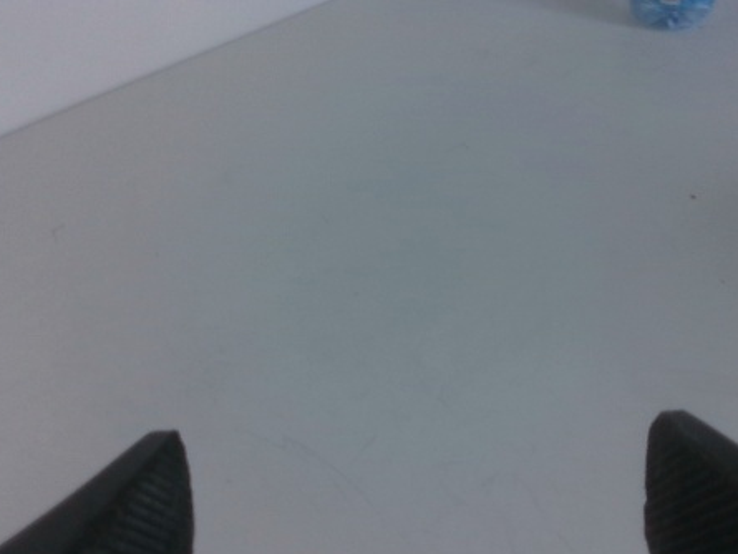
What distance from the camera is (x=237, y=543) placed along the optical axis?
36.5 centimetres

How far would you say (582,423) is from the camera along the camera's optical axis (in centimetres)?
38.3

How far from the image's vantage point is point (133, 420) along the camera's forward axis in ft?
1.361

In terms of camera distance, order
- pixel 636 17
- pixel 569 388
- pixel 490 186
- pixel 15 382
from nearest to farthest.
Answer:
pixel 569 388, pixel 15 382, pixel 490 186, pixel 636 17

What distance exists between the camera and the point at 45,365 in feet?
1.457

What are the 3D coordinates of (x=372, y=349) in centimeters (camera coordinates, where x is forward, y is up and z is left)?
(42.5, -4.1, -0.2)

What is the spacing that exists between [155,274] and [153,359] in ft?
0.210

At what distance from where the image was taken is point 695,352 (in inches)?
15.81

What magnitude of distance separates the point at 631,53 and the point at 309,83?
0.802 feet

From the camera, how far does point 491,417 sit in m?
0.391

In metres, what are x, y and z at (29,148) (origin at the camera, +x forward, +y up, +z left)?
(0.571, 0.095, 0.250)

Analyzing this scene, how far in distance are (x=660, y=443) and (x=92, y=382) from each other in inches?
15.03

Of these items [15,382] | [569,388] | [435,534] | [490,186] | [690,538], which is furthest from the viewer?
[490,186]

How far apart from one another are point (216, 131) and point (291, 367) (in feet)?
0.717

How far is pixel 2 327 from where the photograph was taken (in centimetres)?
46.6

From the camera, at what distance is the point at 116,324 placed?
1.503 feet

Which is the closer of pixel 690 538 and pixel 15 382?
pixel 690 538

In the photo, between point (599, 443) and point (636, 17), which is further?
point (636, 17)

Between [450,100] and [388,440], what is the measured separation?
27.3 cm

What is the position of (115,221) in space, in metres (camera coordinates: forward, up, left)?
(0.513, 0.037, 0.169)

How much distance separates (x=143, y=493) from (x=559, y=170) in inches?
17.22

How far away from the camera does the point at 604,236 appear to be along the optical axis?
45.7cm

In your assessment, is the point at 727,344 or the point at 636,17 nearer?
the point at 727,344
